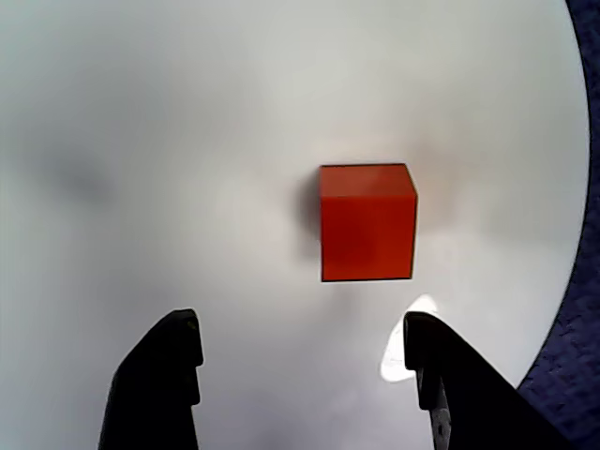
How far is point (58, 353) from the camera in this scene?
14.5 cm

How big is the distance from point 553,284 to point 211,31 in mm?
115

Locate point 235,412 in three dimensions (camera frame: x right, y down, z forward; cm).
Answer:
(-3.3, 6.1, 15.4)

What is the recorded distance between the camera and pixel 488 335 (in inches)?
5.69

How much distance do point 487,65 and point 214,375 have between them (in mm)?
117

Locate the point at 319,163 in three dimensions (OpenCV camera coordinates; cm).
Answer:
(-0.4, -1.4, 12.3)

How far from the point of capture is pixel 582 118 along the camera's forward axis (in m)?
0.118

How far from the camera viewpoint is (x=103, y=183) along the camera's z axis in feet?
0.401

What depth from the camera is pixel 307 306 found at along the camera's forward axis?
13.8 cm

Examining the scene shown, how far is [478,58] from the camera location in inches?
4.45

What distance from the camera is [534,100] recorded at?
117mm

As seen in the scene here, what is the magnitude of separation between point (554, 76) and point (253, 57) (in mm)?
74

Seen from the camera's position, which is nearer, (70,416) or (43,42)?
(43,42)

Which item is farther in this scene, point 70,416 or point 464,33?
point 70,416

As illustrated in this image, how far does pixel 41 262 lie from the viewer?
0.430 ft

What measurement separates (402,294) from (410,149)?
4.0 cm

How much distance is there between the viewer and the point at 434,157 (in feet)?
0.403

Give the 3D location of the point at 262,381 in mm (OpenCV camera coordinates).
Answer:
(-23, 48, 148)

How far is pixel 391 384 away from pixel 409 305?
0.029m
